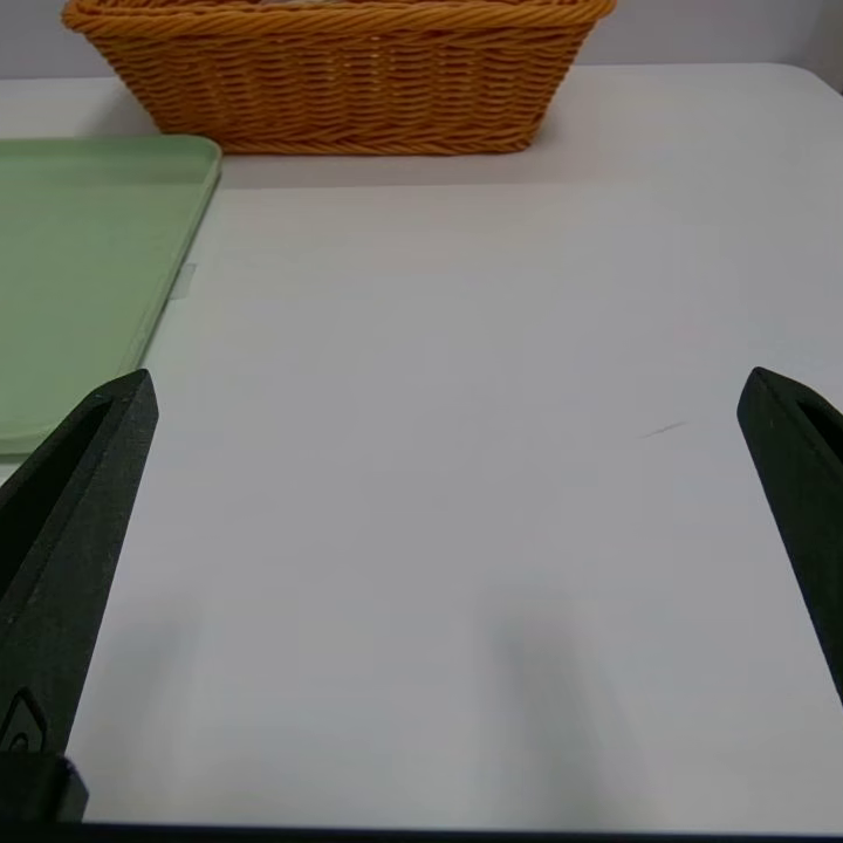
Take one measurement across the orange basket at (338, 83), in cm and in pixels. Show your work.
Actual span ≈ 24.5 cm
Opposite edges: (120, 77), (563, 77)
Span in the image = 563 − 120 = 443 px
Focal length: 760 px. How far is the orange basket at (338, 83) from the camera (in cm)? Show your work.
Depth = focal length × actual span / span in the image = 760 × 24.5 / 443 = 42.0 cm
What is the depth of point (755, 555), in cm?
23.1
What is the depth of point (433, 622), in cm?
21.6
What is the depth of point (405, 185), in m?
0.430
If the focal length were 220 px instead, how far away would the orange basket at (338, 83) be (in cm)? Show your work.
Depth = focal length × actual span / span in the image = 220 × 24.5 / 443 = 12.2 cm
